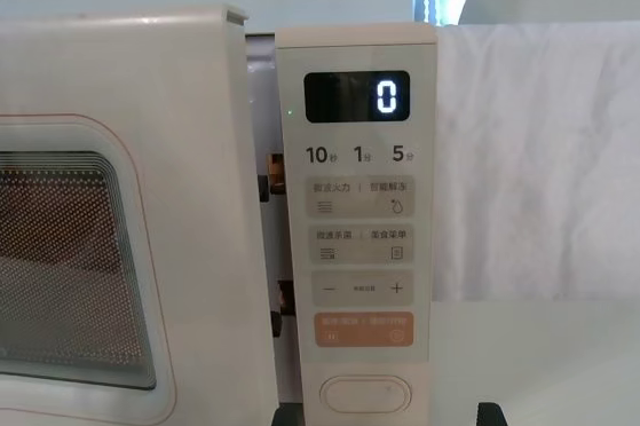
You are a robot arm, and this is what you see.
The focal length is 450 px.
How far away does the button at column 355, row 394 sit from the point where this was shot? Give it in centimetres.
The depth is 28.5 cm.
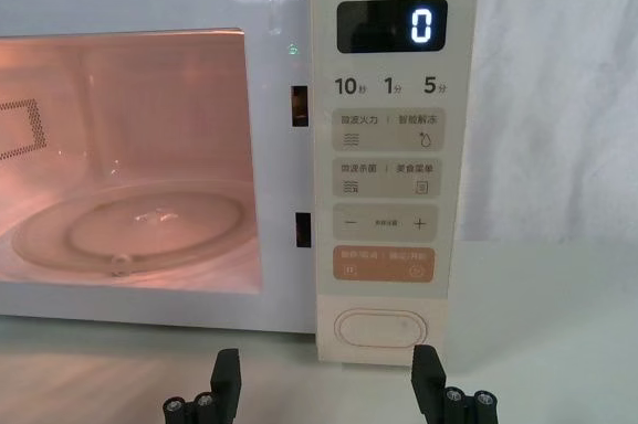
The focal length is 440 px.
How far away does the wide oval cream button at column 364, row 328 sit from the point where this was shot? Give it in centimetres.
The depth is 27.6 cm.
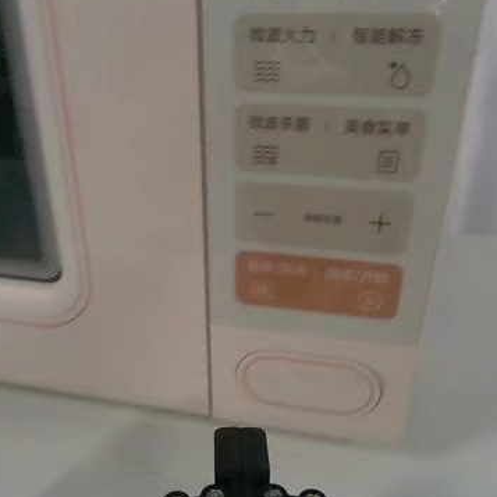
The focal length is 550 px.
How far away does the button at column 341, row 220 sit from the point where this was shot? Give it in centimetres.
The depth is 18.4 cm.
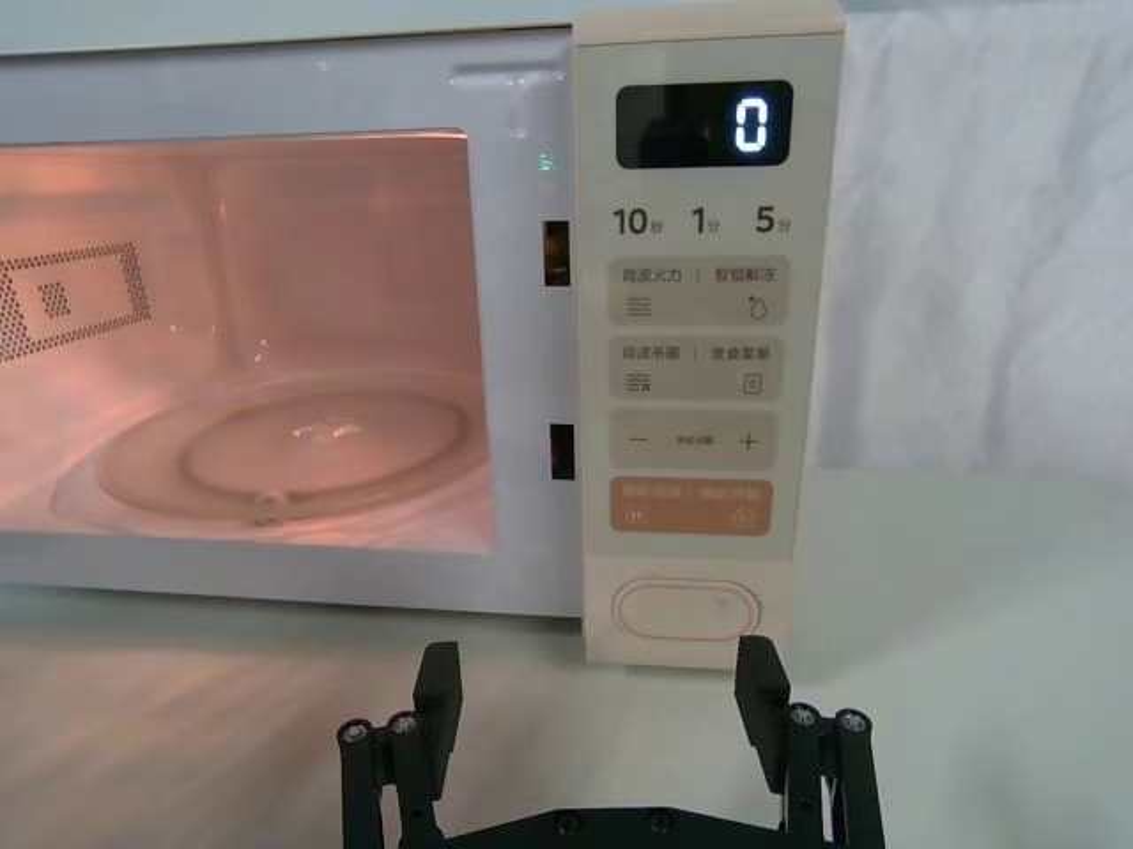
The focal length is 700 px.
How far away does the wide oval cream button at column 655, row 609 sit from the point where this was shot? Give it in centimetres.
The depth is 27.6 cm.
